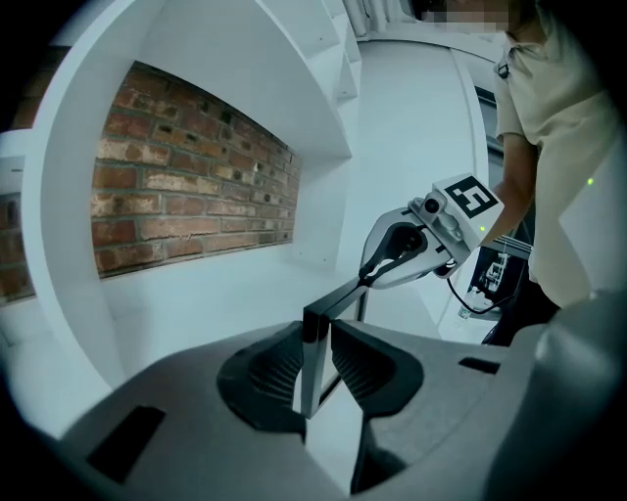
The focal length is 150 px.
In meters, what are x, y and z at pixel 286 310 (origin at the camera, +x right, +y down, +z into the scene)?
(-0.069, 0.142, 0.329)

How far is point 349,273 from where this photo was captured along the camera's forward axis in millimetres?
646

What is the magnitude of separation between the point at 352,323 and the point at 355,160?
66.9 cm

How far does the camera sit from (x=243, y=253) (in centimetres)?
46.5

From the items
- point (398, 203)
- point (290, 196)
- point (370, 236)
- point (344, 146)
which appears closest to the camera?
point (370, 236)

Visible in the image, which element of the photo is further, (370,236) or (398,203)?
(398,203)

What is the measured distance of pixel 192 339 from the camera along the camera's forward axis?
0.610 ft

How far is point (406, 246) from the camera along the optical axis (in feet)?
0.639

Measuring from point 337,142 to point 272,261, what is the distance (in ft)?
1.741

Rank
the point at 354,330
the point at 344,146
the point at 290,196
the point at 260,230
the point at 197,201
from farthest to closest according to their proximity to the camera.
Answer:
the point at 290,196 > the point at 260,230 > the point at 344,146 > the point at 197,201 > the point at 354,330

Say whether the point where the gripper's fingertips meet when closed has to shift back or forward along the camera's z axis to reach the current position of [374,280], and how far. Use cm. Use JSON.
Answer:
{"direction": "forward", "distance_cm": 4.0}

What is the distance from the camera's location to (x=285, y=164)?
671mm

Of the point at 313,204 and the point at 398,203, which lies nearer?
the point at 398,203

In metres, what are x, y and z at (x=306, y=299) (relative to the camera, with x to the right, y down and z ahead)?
(-0.027, 0.133, 0.386)

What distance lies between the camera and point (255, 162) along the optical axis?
50.3 centimetres

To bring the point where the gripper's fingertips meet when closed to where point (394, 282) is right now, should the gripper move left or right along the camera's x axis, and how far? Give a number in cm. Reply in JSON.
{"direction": "right", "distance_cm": 7.6}

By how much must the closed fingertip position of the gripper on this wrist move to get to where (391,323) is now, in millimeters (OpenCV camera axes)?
(177, 127, 211)

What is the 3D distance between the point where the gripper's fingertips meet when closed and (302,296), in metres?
0.307

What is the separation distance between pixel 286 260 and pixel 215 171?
0.461 meters

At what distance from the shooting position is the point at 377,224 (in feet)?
0.600

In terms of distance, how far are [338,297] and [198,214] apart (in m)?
0.460

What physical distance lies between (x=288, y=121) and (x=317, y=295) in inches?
21.15

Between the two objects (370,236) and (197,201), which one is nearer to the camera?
(370,236)

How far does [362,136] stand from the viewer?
54.6cm

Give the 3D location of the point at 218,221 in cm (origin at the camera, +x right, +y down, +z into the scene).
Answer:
(-32.1, -9.6, 43.4)

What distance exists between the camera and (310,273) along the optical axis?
0.574 meters

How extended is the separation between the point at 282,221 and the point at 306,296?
1.608 ft
